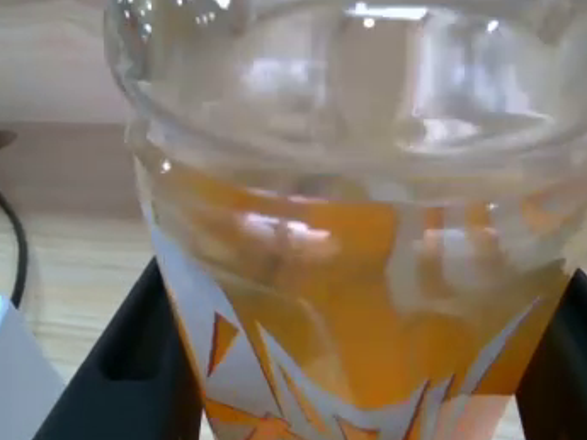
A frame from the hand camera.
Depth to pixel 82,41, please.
roughly 43.1 centimetres
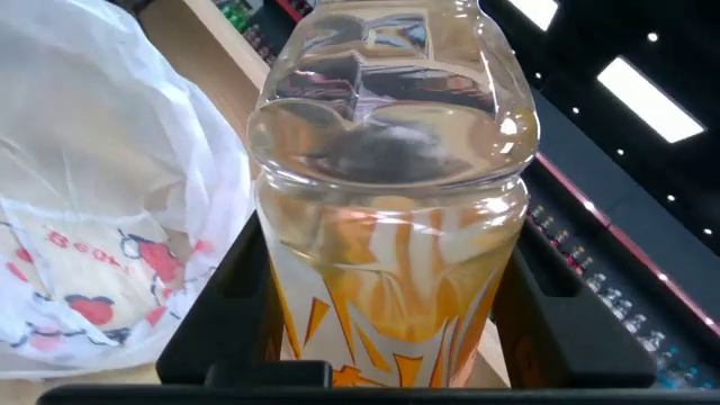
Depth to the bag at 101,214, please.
roughly 32.7 centimetres
